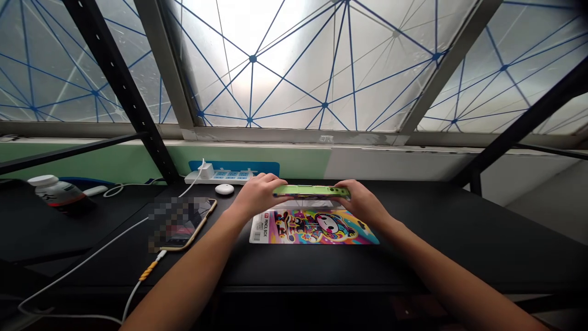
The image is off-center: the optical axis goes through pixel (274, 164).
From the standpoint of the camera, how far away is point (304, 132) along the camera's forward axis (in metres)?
0.562

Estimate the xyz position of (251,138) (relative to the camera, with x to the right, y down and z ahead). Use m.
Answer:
(-0.090, -0.134, 0.561)

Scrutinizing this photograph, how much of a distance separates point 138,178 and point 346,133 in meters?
0.884

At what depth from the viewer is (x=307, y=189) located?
0.349m

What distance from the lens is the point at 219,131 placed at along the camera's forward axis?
1.801 ft

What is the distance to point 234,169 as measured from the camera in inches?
22.67

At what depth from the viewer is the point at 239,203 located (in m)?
0.285

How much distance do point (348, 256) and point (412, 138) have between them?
66.5cm

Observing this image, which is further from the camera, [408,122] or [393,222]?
[408,122]

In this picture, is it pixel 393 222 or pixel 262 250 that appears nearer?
pixel 393 222

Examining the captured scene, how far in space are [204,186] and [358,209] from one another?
0.473m

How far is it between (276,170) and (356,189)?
1.019 feet

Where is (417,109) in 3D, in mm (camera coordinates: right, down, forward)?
(503, -256, 512)

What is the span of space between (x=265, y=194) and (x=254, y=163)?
30.0 centimetres

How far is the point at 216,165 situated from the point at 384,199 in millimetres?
743

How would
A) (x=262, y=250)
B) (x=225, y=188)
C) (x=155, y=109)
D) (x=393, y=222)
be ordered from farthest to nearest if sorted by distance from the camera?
(x=155, y=109)
(x=225, y=188)
(x=262, y=250)
(x=393, y=222)

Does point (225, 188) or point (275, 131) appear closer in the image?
point (225, 188)

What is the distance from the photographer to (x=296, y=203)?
2.393ft

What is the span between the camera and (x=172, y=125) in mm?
581

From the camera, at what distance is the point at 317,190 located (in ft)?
1.153

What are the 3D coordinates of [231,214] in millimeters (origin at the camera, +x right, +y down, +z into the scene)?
(-81, 125, 273)

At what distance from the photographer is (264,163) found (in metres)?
0.567

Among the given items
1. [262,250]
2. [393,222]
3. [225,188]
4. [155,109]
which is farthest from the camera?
[155,109]
